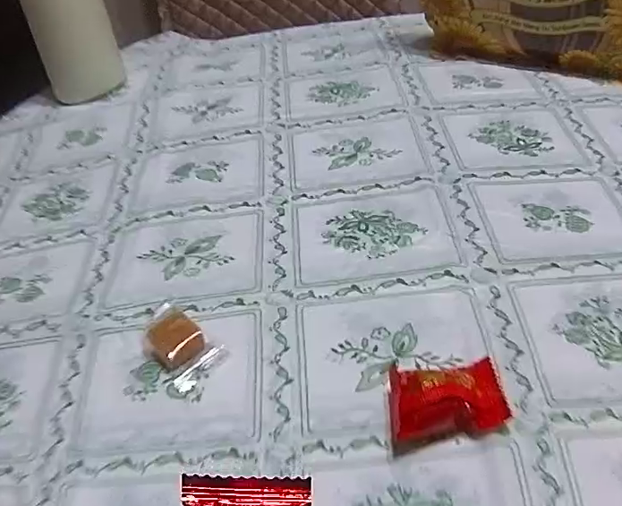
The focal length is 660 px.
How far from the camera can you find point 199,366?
29.4 cm

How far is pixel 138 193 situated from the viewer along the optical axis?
42.0 centimetres

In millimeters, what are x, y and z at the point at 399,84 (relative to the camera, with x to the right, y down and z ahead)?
(67, -126, 488)

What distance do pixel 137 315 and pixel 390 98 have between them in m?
0.251

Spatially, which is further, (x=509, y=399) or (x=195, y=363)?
(x=195, y=363)

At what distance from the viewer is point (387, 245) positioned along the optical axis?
34.3 cm

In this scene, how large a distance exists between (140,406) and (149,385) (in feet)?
0.040

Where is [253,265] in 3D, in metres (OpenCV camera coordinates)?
(-0.029, 0.006, 0.344)

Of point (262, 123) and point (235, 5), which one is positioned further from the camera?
point (235, 5)

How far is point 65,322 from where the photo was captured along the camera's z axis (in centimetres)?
32.4

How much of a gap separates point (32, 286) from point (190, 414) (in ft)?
0.491

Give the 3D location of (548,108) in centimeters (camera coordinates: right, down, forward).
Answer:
(16.5, -10.5, 44.3)

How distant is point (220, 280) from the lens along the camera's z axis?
0.338 m

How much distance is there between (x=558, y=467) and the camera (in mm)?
232

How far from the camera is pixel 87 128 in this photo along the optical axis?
20.03 inches

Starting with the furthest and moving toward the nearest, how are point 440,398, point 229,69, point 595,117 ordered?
point 229,69
point 595,117
point 440,398

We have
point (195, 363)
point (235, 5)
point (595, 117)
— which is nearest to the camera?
point (195, 363)

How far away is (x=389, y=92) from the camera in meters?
0.479

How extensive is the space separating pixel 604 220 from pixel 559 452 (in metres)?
0.156

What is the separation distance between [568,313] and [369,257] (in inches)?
4.03

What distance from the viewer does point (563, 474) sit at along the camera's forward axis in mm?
229

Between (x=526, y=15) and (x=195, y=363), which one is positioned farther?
(x=526, y=15)

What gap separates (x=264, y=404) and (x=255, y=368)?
2.1 cm
